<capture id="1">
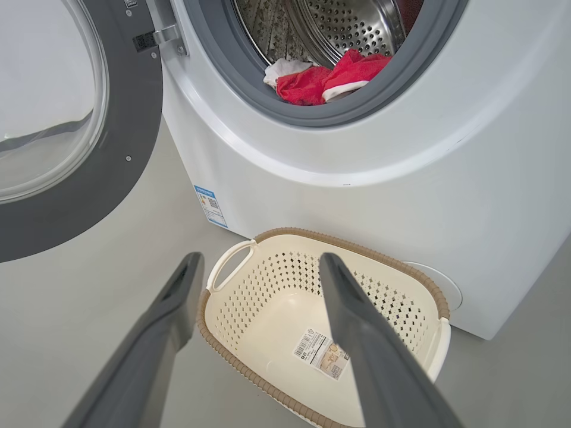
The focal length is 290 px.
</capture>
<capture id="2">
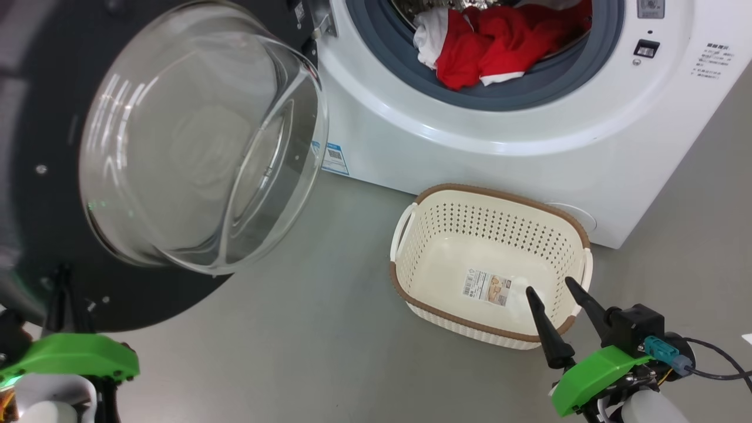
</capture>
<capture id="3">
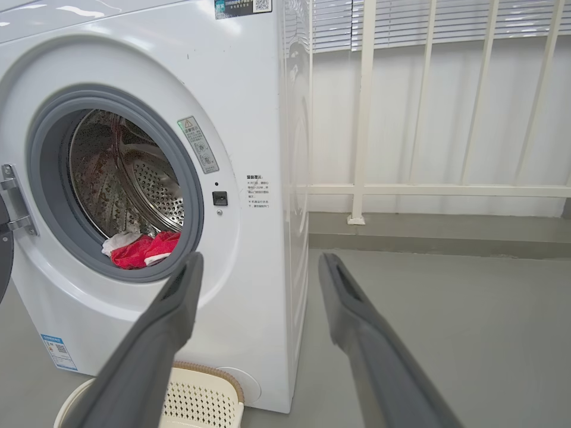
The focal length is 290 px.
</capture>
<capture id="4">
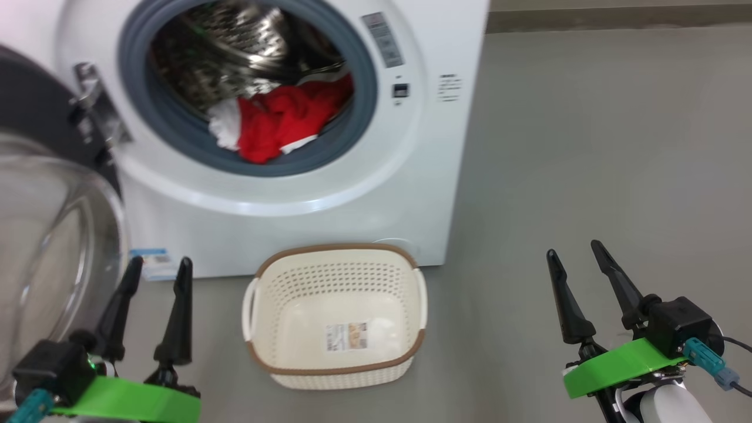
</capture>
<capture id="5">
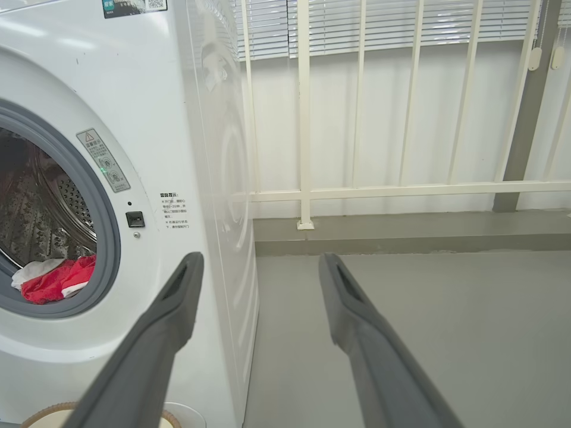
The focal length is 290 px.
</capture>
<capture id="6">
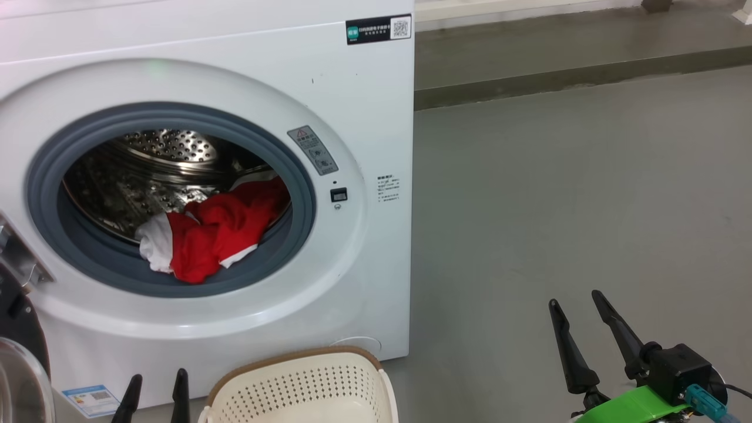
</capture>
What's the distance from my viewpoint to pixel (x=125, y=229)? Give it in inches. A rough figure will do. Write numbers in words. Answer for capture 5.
fifteen inches
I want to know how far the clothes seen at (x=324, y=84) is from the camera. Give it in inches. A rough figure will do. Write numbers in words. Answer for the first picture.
sixteen inches
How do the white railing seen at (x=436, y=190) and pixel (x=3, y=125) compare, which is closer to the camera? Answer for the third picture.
pixel (x=3, y=125)
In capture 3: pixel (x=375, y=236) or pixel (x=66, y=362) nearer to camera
pixel (x=66, y=362)
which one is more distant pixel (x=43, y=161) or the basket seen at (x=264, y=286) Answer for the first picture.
the basket seen at (x=264, y=286)
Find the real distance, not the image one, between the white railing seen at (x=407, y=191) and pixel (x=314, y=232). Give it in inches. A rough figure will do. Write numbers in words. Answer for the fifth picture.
seventeen inches
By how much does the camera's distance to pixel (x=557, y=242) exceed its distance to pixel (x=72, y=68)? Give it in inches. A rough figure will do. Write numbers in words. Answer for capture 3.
thirty inches
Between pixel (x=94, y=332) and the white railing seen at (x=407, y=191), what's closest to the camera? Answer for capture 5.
pixel (x=94, y=332)
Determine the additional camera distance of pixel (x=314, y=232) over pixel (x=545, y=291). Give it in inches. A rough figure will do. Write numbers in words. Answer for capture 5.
fourteen inches
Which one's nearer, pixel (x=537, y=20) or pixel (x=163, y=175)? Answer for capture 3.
pixel (x=163, y=175)
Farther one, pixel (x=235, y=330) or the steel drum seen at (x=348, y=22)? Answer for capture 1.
the steel drum seen at (x=348, y=22)
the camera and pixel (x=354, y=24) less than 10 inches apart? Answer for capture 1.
nope
